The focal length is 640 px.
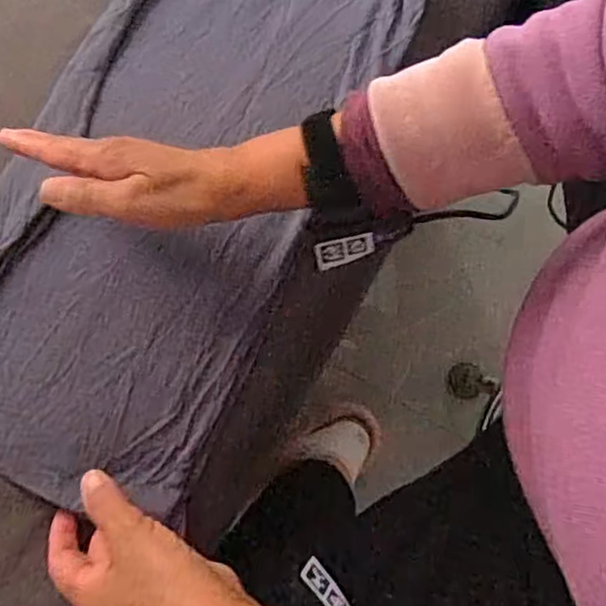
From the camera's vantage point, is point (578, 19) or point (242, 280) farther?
point (242, 280)

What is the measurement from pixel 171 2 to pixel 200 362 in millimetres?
288

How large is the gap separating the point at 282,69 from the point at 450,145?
0.718 feet

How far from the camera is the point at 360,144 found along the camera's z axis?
34.7 cm

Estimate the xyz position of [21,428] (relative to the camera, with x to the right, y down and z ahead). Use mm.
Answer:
(-193, 80, 466)

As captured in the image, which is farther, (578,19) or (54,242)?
(54,242)

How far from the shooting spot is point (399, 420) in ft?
3.027

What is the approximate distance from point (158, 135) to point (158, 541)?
0.276 m

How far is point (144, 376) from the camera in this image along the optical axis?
479mm

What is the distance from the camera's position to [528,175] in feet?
1.129

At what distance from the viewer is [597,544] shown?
0.938 ft

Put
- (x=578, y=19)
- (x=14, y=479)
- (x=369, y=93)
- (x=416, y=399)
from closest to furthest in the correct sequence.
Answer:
1. (x=578, y=19)
2. (x=369, y=93)
3. (x=14, y=479)
4. (x=416, y=399)

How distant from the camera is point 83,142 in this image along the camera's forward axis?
1.239 ft

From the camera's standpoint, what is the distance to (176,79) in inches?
19.09

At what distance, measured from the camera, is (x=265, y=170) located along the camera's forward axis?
36.7 cm

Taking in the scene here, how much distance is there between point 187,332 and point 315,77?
224 mm

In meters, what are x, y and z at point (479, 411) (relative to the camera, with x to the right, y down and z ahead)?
(0.243, 0.138, 0.925)

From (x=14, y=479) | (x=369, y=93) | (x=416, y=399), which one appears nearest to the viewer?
(x=369, y=93)

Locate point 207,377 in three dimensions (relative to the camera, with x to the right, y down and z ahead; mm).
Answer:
(-69, 48, 480)

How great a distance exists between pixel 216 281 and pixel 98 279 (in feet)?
0.283

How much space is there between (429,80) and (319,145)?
7.2 cm

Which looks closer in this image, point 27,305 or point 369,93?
point 369,93

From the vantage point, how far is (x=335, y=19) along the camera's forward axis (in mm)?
500
